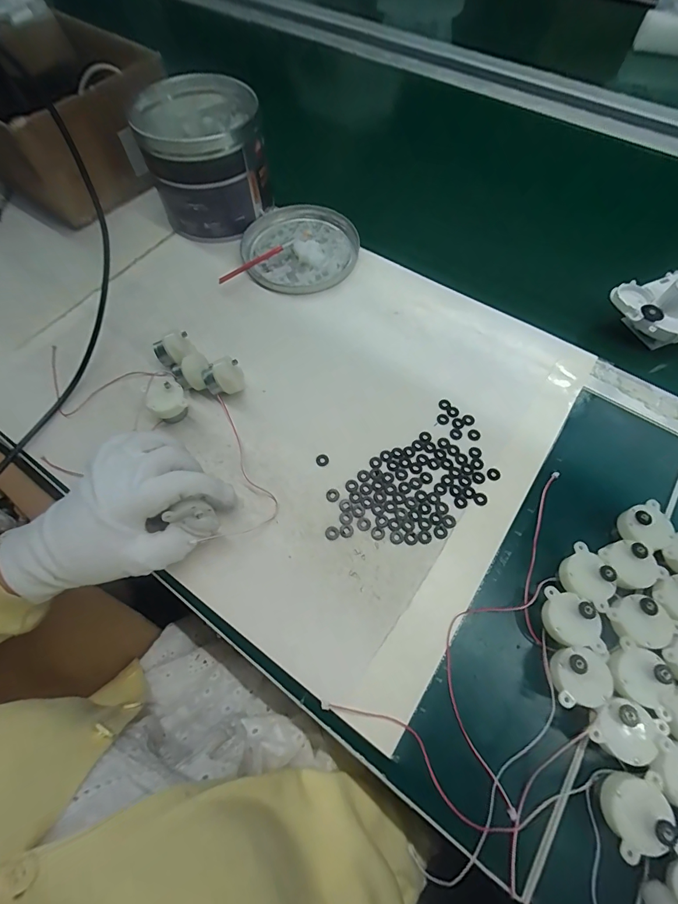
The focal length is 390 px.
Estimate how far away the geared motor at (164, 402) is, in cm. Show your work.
Edges: (169, 376), (169, 423)
True span ≈ 4.1 cm
Span in pixels = 423 - 376 = 47 px
Depth = focal length · true span / span in pixels = 390 · 4.1 / 47 = 34.0 cm
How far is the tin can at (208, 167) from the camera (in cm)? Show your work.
Edges: (199, 73), (200, 241)
True span ≈ 18.9 cm
Span in pixels = √((200 - 199)² + (241 - 73)²) = 168 px
Depth = focal length · true span / span in pixels = 390 · 18.9 / 168 = 43.9 cm
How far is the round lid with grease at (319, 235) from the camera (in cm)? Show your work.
Edges: (240, 248), (360, 248)
True span ≈ 13.6 cm
Span in pixels = 360 - 240 = 120 px
Depth = focal length · true span / span in pixels = 390 · 13.6 / 120 = 44.2 cm
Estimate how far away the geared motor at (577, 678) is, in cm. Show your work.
Edges: (551, 678), (613, 678)
True span ≈ 3.9 cm
Span in pixels = 613 - 551 = 62 px
Depth = focal length · true span / span in pixels = 390 · 3.9 / 62 = 24.5 cm
